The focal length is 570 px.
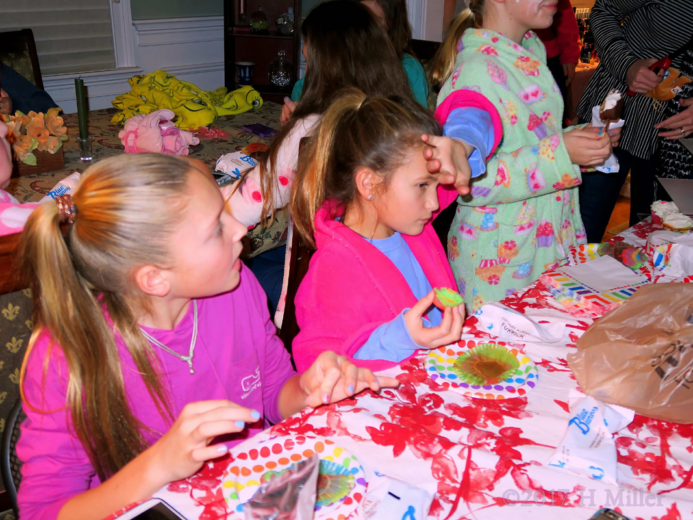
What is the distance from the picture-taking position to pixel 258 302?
1.23 m

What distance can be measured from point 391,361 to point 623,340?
0.44 m

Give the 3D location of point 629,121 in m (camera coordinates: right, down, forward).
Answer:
(1.19, -0.58, 2.38)

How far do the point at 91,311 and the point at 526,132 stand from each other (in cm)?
125

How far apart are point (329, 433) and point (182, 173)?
50 centimetres

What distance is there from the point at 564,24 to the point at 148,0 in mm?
2913

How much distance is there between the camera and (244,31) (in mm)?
4356

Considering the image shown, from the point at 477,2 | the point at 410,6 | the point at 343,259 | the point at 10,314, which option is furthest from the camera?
the point at 410,6

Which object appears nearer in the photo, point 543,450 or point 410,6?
point 543,450

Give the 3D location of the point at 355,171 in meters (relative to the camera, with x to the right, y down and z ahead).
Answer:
(0.02, -0.22, 1.38)

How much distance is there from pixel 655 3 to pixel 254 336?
2085 millimetres

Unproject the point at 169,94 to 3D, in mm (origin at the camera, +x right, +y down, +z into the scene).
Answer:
(-878, -819, 2825)

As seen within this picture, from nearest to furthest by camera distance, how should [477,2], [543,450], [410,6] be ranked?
1. [543,450]
2. [477,2]
3. [410,6]

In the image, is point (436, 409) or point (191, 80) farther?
point (191, 80)

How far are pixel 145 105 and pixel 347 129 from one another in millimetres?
1717

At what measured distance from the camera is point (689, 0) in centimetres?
213

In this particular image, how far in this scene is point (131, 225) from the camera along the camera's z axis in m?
0.93

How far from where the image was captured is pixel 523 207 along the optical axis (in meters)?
1.66

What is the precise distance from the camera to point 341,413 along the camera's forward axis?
0.96 metres

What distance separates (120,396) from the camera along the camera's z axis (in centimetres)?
98

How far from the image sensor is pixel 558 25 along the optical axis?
11.2ft

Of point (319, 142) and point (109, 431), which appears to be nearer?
point (109, 431)

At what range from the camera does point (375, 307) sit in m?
1.32
